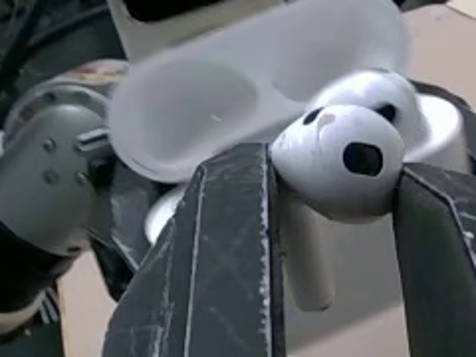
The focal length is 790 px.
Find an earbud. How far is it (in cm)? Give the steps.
Position in the image: (338, 157)
Opposite edges: (337, 106), (337, 219)
Span in the image = 219 - 106 = 113 px
Actual span ≈ 1.4 cm
Depth = focal length · actual span / span in the image = 790 · 1.4 / 113 = 9.8 cm
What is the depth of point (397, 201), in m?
0.09
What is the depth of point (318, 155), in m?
0.10
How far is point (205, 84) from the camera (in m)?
0.18
